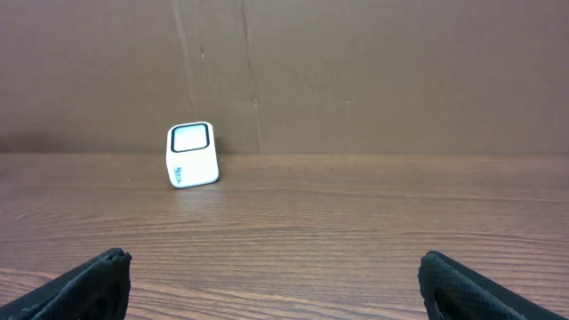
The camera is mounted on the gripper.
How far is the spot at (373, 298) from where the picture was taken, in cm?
The camera is 29.6 cm from the spot at (373, 298).

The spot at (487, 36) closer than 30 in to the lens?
Yes.

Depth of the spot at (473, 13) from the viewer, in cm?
Close to 47.7 cm.

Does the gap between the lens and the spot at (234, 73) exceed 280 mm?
Yes.

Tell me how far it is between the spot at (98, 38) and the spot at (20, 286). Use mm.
I get 510 mm.

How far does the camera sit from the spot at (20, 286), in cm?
Roughly 34.6 cm from the viewpoint.

